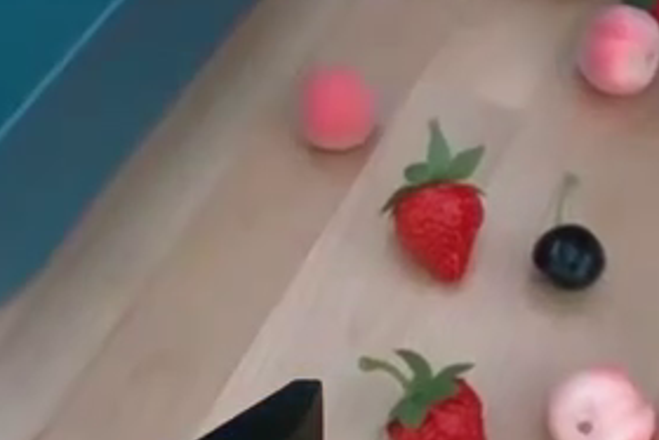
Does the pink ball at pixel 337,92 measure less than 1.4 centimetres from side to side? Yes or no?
No.

